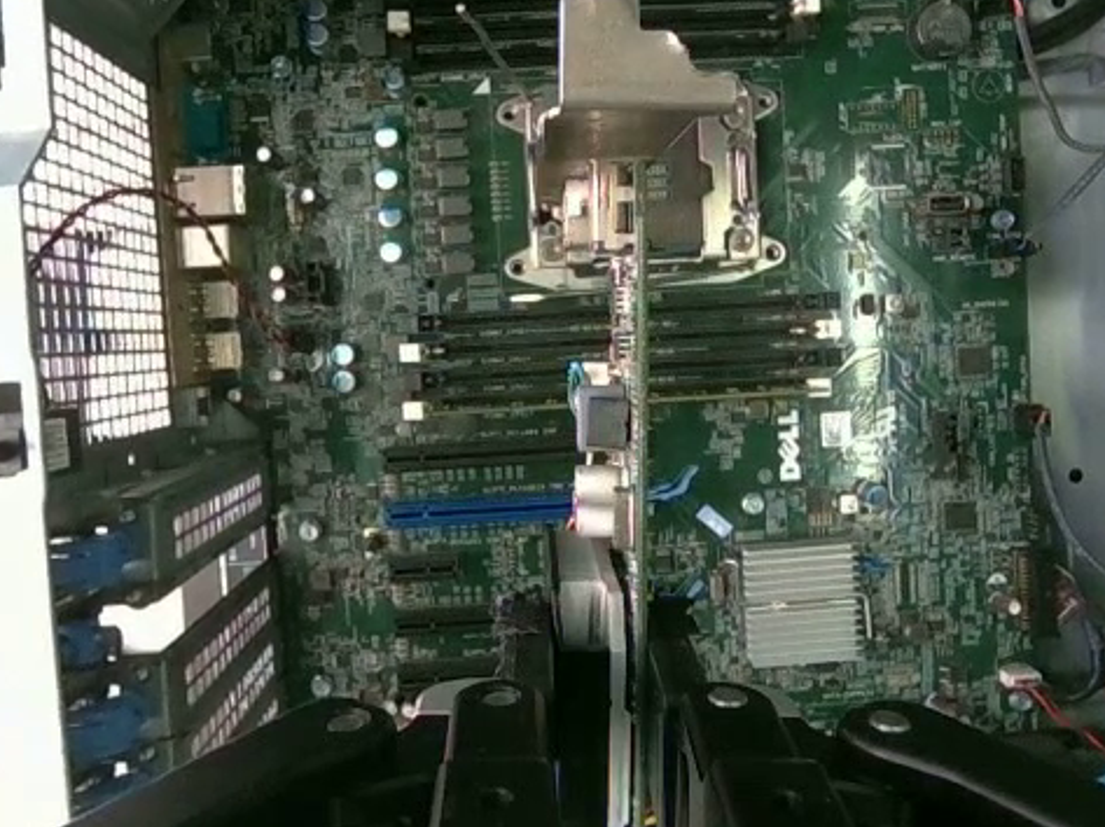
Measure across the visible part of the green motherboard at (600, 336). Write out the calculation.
Real size ≈ 29.7 cm
Endpoints: (211, 346), (1024, 326)
Size in pixels = √((1024 − 211)² + (346 − 326)²) = 813 px
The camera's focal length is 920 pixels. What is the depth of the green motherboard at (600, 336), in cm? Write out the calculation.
Distance = focal length × real size / size in pixels = 920 × 29.7 / 813 = 33.6 cm
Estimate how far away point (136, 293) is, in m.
0.280
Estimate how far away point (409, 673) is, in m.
0.339
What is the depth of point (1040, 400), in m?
0.358
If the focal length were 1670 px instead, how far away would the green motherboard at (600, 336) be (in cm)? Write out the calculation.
Distance = focal length × real size / size in pixels = 1670 × 29.7 / 813 = 61.0 cm
